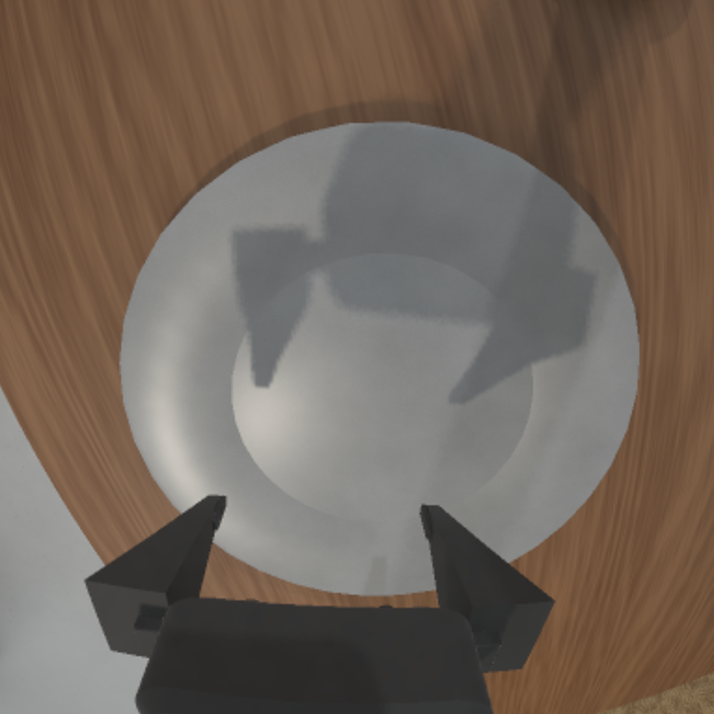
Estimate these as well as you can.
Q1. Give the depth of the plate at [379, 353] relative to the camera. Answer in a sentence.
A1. The scene depth at the plate at [379, 353] is 21.3 cm.

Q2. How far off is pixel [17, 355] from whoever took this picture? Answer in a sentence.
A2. The scene depth at pixel [17, 355] is 21.7 cm.

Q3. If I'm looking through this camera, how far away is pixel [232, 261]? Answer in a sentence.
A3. Relative to the camera, pixel [232, 261] sits at a depth of 19.0 cm.

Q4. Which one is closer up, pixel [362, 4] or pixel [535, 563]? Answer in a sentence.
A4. Of pixel [362, 4] and pixel [535, 563], the shallower in depth is pixel [362, 4].

